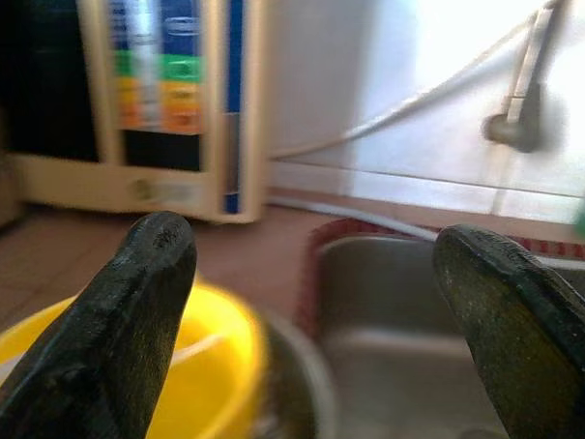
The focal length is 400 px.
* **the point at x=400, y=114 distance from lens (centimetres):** 46
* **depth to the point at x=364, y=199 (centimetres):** 50
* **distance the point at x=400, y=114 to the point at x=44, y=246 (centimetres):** 39
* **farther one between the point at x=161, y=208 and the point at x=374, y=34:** point at x=374, y=34
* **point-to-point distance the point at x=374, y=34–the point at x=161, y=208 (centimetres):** 30
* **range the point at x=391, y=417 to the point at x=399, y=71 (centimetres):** 37
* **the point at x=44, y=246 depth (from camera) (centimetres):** 33
